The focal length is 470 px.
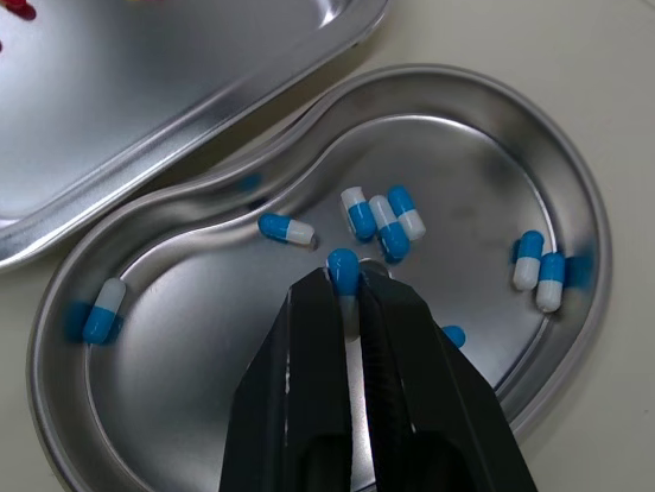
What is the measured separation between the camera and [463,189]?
168 mm

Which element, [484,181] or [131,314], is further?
[484,181]

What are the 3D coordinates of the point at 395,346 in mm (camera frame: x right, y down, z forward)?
(10, 15, 72)

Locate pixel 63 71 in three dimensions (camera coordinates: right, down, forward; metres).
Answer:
(-0.107, -0.071, 0.183)

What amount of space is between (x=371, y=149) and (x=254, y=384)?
12.0 cm

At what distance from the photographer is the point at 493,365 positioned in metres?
0.147

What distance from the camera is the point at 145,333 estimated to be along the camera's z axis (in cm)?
14.7

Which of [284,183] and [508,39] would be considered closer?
[284,183]

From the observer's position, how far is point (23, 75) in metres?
0.182

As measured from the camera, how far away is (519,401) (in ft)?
0.425

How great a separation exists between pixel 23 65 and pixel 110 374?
0.134m

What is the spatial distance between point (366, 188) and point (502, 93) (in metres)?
0.055

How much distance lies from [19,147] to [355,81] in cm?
12.9

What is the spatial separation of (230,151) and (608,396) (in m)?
0.150

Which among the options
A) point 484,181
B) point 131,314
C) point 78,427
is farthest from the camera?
point 484,181

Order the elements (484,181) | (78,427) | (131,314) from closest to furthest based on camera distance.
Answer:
(78,427) → (131,314) → (484,181)

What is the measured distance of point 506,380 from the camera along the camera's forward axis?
5.66 inches

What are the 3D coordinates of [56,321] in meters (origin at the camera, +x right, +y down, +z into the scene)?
(-0.079, 0.022, 0.130)

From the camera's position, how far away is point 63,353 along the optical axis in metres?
0.132

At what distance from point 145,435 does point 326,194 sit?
9.8 centimetres

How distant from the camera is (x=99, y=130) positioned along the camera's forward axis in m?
0.174

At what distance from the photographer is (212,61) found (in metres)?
0.186

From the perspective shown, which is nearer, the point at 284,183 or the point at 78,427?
the point at 78,427
